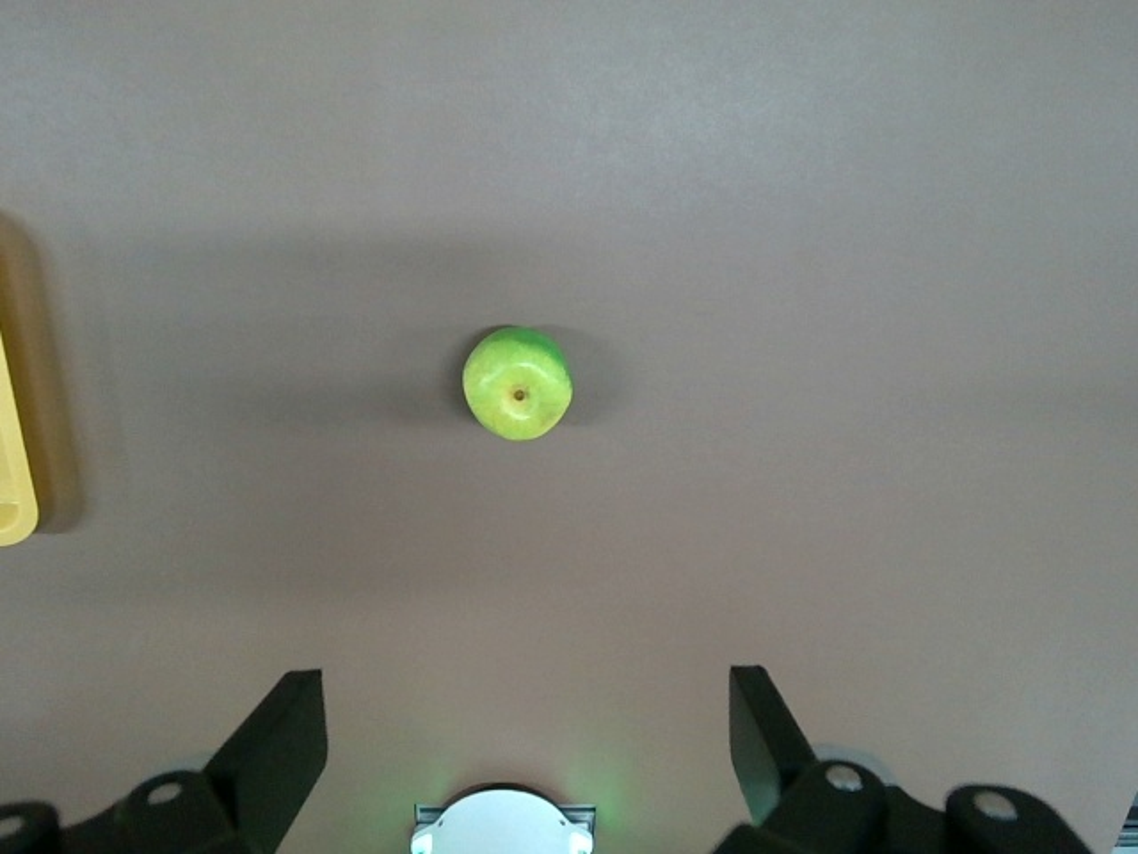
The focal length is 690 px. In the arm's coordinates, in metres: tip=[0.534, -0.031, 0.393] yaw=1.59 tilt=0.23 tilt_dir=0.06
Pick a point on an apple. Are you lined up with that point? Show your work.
Apple: pixel (518, 383)
Spot straight below the gripper: (547, 349)
Offset right in the image ≈ -0.020 m
Offset up in the image ≈ -0.021 m
Image right, in the arm's axes = (cos(yaw), sin(yaw)) = (cos(1.59), sin(1.59)) = (-0.019, 1.000)
Image up, in the arm's axes = (-sin(yaw), cos(yaw)) = (-1.000, -0.019)
Move = offset right · image right + offset up · image up = -0.020 · (-0.019, 1.000) + (-0.021) · (-1.000, -0.019) = (0.021, -0.020) m
New position = tip + move = (0.534, -0.031) + (0.021, -0.020) = (0.555, -0.051) m
Distance to move = √(0.021² + (-0.020)²) = 0.029 m
Lined up (within 0.02 m)? 0.029 ≥ 0.02, so no
